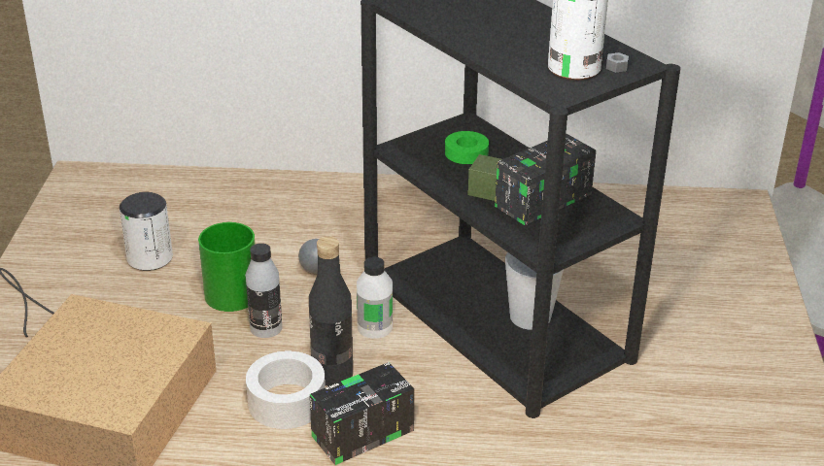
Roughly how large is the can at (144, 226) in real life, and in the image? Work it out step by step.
Real size ~ 12.7 cm
Opposite edges: (141, 192), (150, 270)
Size in pixels = sqrt((150 - 141)**2 + (270 - 192)**2) = 79 px
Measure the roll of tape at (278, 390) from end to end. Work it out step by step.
Real size ~ 9.6 cm
Opposite edges: (247, 390), (317, 390)
Size in pixels = 317 - 247 = 70 px
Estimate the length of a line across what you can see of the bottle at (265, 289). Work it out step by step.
Real size ~ 4.7 cm
Opposite edges: (247, 291), (279, 289)
Size in pixels = sqrt((279 - 247)**2 + (291 - 289)**2) = 32 px
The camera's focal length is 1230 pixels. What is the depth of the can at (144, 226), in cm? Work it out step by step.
Depth = focal length * real size / size in pixels = 1230 * 12.7 / 79 = 197.7 cm
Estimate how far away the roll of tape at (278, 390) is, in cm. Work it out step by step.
Depth = focal length * real size / size in pixels = 1230 * 9.6 / 70 = 168.7 cm
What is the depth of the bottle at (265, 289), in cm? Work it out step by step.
Depth = focal length * real size / size in pixels = 1230 * 4.7 / 32 = 180.7 cm
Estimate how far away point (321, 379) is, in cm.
170.2
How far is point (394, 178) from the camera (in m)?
2.230
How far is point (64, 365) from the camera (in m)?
1.656
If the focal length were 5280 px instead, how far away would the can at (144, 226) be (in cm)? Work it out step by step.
Depth = focal length * real size / size in pixels = 5280 * 12.7 / 79 = 848.8 cm
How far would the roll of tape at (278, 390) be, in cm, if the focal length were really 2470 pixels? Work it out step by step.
Depth = focal length * real size / size in pixels = 2470 * 9.6 / 70 = 338.7 cm
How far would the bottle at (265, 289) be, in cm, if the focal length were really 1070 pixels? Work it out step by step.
Depth = focal length * real size / size in pixels = 1070 * 4.7 / 32 = 157.2 cm
